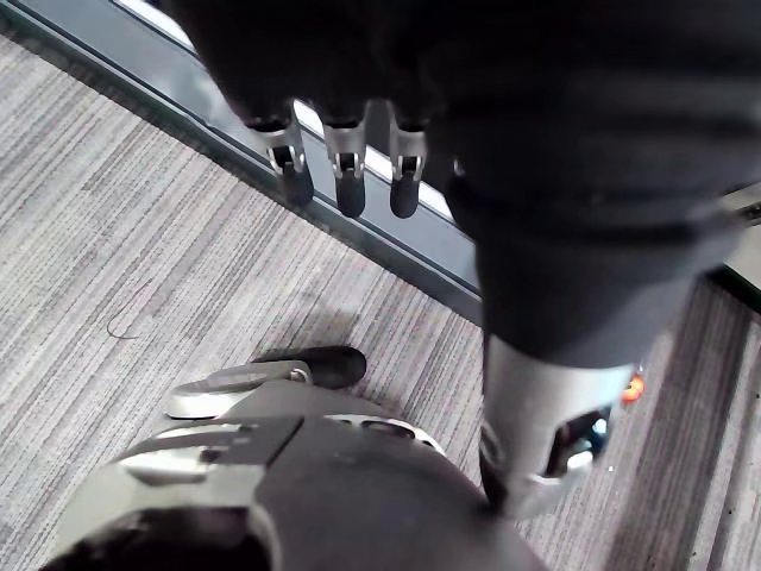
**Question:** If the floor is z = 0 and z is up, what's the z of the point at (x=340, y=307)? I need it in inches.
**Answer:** 0.0 inches

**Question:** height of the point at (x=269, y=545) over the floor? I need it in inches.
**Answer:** 18.4 inches

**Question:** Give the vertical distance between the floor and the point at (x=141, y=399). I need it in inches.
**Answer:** 0.0 inches

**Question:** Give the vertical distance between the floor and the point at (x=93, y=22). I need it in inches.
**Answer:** 5.3 inches

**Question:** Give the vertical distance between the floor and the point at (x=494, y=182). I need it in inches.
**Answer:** 20.9 inches

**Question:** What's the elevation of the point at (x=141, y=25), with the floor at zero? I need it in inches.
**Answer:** 5.4 inches

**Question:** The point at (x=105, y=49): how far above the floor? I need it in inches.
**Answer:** 5.2 inches

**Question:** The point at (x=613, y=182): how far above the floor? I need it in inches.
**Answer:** 21.3 inches

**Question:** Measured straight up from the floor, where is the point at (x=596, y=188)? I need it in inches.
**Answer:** 21.2 inches

